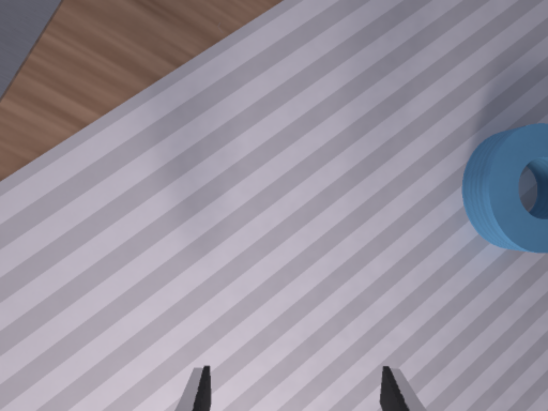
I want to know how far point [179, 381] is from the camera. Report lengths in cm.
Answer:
17.4
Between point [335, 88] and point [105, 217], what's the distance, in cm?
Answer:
12.6
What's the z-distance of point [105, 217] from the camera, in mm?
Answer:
168
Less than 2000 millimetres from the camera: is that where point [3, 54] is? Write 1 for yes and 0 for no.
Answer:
1
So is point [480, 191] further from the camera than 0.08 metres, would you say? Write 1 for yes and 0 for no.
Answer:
1
